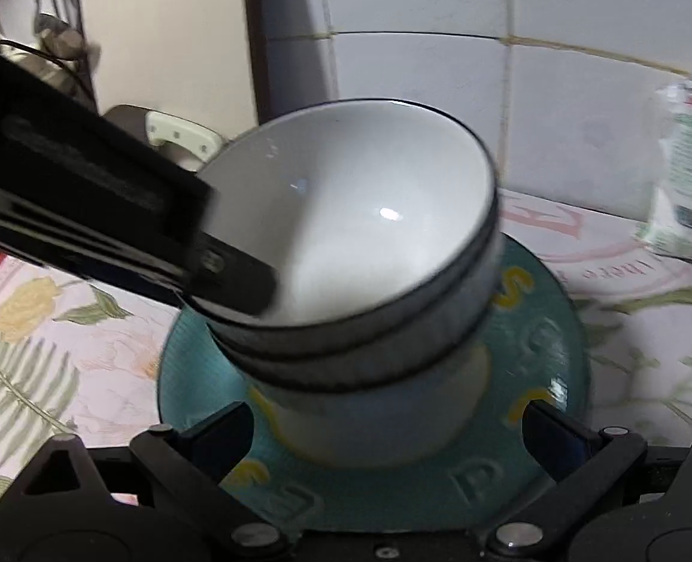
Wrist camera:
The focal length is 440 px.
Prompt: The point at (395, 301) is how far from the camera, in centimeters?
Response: about 11.3 centimeters

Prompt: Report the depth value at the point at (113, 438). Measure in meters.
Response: about 0.226 meters

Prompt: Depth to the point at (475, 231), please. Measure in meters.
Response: about 0.121 meters

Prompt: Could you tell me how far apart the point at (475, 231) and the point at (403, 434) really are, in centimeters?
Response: about 9.7 centimeters

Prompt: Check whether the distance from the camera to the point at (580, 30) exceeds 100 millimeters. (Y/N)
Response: Y

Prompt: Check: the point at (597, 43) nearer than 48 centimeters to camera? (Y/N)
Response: Y

